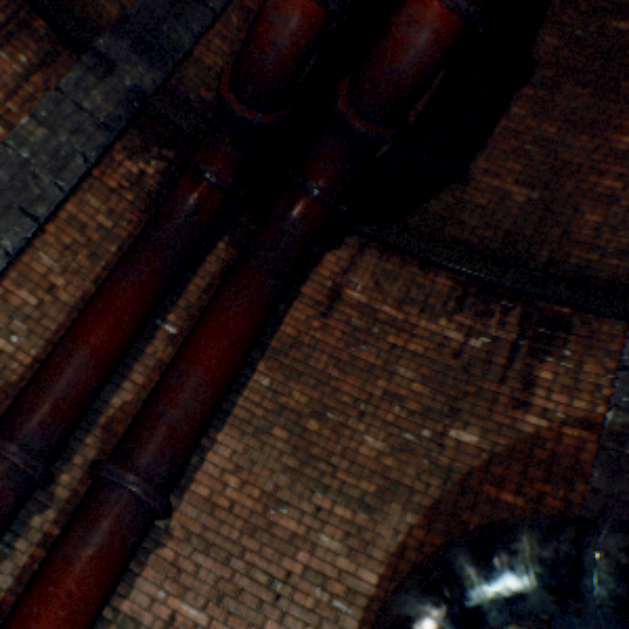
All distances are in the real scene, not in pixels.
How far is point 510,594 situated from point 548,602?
0.68 feet

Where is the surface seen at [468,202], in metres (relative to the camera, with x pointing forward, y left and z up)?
(7.06, -1.48, 1.10)

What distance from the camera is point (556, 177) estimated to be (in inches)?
284

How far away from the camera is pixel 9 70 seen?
19.1 ft

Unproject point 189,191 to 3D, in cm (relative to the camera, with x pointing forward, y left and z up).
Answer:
(555, 107, 101)

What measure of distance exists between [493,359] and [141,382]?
9.97ft

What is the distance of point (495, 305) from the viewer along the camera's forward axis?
21.1 feet

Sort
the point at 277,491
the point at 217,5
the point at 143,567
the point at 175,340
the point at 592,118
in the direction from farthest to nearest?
the point at 592,118, the point at 217,5, the point at 175,340, the point at 277,491, the point at 143,567

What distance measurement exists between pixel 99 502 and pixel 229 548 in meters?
1.17

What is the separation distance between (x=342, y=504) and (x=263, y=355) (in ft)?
4.69

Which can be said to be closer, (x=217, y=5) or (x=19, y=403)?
(x=19, y=403)

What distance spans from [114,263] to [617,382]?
4237 millimetres

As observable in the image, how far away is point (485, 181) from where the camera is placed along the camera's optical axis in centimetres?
720

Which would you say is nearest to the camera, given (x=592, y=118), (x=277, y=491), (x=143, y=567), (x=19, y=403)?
(x=19, y=403)

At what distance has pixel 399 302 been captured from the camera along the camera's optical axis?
636 centimetres

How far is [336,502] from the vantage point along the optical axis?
5.25 metres

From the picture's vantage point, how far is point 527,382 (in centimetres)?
593

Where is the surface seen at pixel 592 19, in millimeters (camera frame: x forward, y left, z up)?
(7800, -2869, 3102)

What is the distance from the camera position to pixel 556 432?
18.5ft

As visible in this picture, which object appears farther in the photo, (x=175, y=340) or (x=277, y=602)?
(x=175, y=340)

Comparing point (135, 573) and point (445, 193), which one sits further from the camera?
point (445, 193)

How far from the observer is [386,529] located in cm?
516

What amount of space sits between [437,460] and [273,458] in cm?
131
